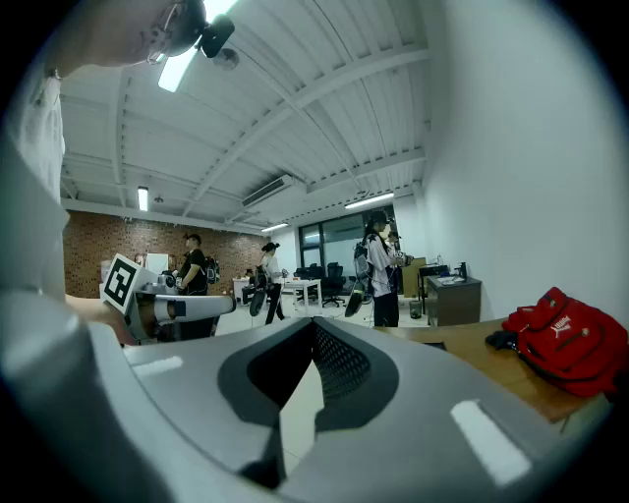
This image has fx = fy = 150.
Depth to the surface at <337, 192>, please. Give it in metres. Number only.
3.59
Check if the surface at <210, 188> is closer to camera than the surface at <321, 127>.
No.
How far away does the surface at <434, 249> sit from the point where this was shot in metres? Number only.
2.54
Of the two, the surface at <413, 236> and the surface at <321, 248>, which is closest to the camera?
surface at <413, 236>
